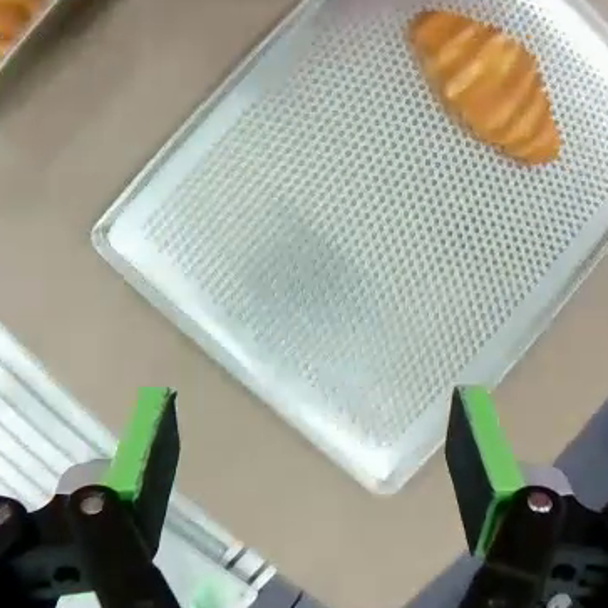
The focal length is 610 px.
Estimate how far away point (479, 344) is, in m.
0.458
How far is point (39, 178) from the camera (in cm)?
44.5
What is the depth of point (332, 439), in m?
0.455
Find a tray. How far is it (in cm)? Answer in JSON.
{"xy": [329, 243], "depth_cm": 45.3}
